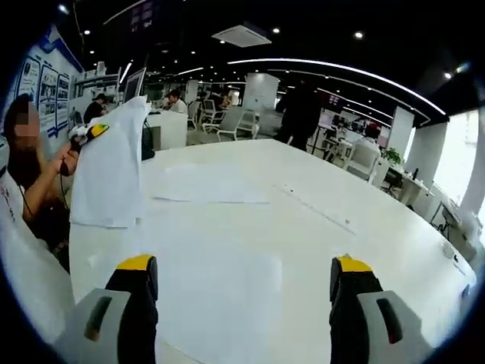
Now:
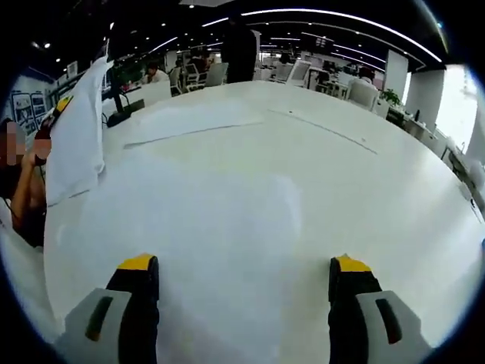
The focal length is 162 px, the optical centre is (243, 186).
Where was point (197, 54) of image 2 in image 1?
[217, 90]
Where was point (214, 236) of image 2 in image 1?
[225, 293]
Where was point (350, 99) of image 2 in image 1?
[352, 161]
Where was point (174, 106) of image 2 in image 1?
[194, 161]
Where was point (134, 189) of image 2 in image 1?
[166, 246]
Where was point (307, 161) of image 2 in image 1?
[294, 246]
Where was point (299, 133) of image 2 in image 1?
[293, 217]
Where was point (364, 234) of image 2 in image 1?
[321, 301]
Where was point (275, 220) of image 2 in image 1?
[263, 288]
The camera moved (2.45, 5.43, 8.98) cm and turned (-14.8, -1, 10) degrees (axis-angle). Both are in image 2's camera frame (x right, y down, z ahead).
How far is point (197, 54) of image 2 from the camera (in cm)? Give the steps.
Same point in image 1: (217, 90)
Lens distortion: too large to triangulate
Depth by eye ~ 323.7 cm
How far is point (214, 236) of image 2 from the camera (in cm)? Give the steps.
Same point in image 1: (225, 293)
Lens distortion: too large to triangulate
Depth by eye ~ 13.1 cm
